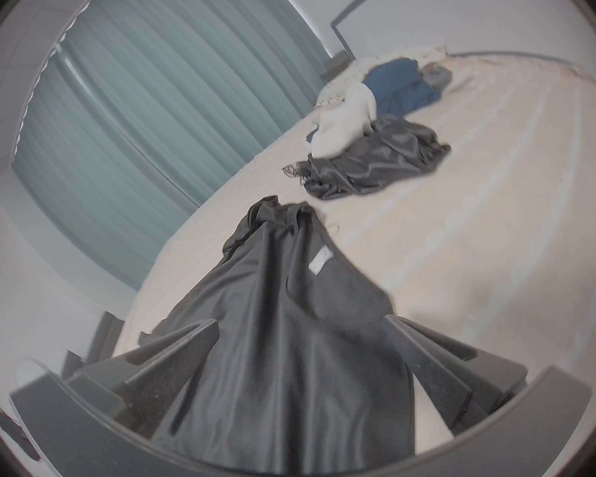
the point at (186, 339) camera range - 0.07 meters
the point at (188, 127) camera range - 1.14 meters
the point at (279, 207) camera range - 0.29 meters
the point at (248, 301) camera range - 0.24 meters
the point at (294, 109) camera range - 1.26 meters
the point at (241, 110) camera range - 1.17 meters
